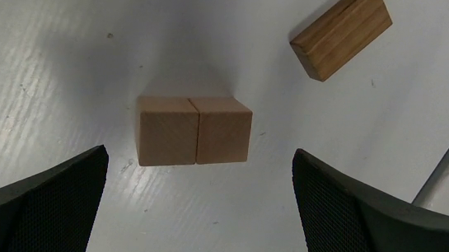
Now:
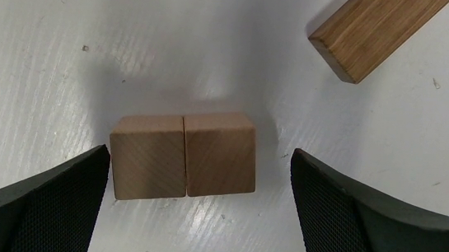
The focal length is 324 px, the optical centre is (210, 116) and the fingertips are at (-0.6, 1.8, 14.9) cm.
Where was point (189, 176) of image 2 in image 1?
[199, 148]
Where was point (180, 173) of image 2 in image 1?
[193, 146]
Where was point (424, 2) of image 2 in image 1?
[374, 24]
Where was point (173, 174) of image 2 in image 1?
[187, 146]
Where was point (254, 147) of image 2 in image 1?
[250, 128]
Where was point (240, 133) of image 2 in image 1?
[242, 116]
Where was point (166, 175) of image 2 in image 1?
[182, 147]
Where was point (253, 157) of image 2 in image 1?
[248, 135]
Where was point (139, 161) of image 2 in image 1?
[162, 135]
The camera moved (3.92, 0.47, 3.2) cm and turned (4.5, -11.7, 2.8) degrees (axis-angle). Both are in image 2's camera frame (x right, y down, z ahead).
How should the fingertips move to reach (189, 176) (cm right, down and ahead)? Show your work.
In image 1: (199, 148)
Lens distortion: small
Corrected for the turn = (199, 148) rotated by (-4.5, 11.7, -2.8) degrees = (268, 174)
Shift in x = 268 - 189 = 79 px
Pixels from centre = 268 - 210 = 58 px
Depth = (focal length * move right - pixels from centre * move ahead) / shift = (324 * 3.92 - 58 * 3.2) / 79 = (1270.08 - 185.6) / 79 = 1084.48 / 79 = 13.7 cm
Right of the camera = (x - centre x) * depth / focal length = (189 - 210) * 13.7 / 324 = -0.9 cm
Down from the camera = (y - centre y) * depth / focal length = (176 - 116) * 13.7 / 324 = 2.5 cm
From the fingertips = (right, down, depth) - fingertips = (-0.9, 2.5, 13.7) - (-0.6, 1.8, 14.9) = (-0.3, 0.7, -1.2) cm
Between the fingers? yes
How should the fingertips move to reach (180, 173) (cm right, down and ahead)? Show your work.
In image 1: (193, 146)
Lens distortion: small
Corrected for the turn = (193, 146) rotated by (-4.5, 11.7, -2.8) degrees = (262, 172)
Shift in x = 262 - 180 = 82 px
Pixels from centre = 262 - 210 = 52 px
Depth = (focal length * move right - pixels from centre * move ahead) / shift = (324 * 3.92 - 52 * 3.2) / 82 = (1270.08 - 166.4) / 82 = 1103.68 / 82 = 13.5 cm
Right of the camera = (x - centre x) * depth / focal length = (180 - 210) * 13.5 / 324 = -1.2 cm
Down from the camera = (y - centre y) * depth / focal length = (173 - 116) * 13.5 / 324 = 2.4 cm
From the fingertips = (right, down, depth) - fingertips = (-1.2, 2.4, 13.5) - (-0.6, 1.8, 14.9) = (-0.6, 0.6, -1.4) cm
Between the fingers? yes
